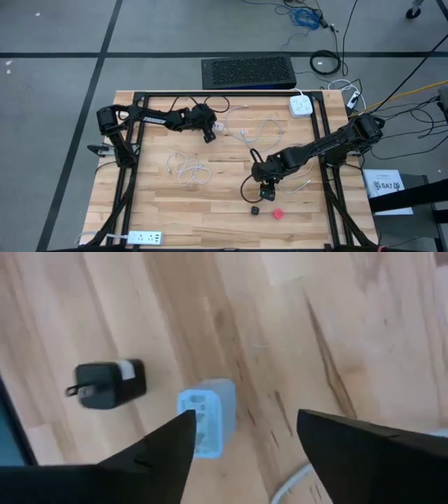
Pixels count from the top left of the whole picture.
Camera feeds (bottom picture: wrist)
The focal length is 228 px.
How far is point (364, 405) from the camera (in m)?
0.148
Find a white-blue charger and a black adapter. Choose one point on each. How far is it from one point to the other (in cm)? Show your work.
White-blue charger: at (209, 416), depth ≈ 12.7 cm
Black adapter: at (108, 384), depth ≈ 15.0 cm
Offset in the image plane ≈ 7.1 cm
Depth offset = 15.0 − 12.7 = 2.3 cm
Distance = √(offset in the image plane² + depth offset²) = √(7.1² + 2.3²) = 7.5 cm
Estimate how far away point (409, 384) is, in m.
0.140
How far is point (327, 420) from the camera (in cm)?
8.7
